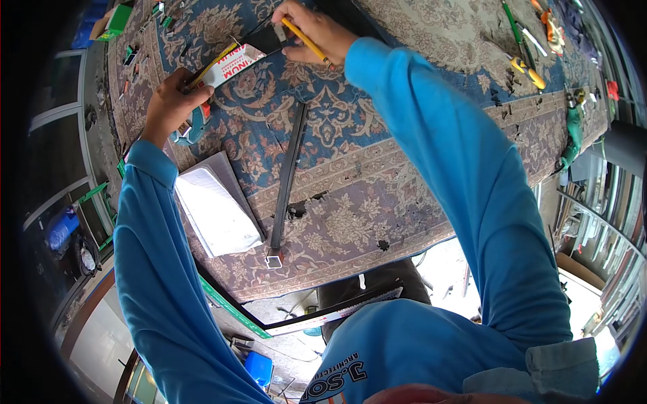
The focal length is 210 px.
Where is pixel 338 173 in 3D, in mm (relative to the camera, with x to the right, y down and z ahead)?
(-7, -43, 354)

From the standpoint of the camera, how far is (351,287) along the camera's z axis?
0.612 m

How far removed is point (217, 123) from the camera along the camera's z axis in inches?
11.85

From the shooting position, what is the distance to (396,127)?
24.3 cm

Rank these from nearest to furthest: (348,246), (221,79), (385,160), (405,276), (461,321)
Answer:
(461,321) → (221,79) → (385,160) → (348,246) → (405,276)

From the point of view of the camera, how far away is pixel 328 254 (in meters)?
0.411

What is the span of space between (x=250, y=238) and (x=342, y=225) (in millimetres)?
183

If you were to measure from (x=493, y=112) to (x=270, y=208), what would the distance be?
1.592 feet

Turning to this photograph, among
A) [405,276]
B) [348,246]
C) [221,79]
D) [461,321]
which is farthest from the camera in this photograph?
[405,276]

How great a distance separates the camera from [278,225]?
369 millimetres

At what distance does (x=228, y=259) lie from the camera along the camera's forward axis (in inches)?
15.94

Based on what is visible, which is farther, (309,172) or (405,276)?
(405,276)

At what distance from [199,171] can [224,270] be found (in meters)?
0.261

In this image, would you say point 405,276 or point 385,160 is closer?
point 385,160

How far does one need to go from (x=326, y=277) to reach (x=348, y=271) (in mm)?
52

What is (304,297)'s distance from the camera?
1473mm

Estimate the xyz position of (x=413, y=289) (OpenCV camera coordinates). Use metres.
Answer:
(0.189, 0.242, 0.495)

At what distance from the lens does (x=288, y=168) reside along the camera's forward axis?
335 millimetres

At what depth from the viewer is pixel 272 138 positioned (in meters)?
0.322

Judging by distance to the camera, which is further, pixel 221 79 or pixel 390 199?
pixel 390 199

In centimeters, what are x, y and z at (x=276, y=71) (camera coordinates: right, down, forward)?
(-10.7, -20.7, 28.0)

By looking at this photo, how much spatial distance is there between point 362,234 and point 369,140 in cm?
17.9

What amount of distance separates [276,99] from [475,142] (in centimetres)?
29.1
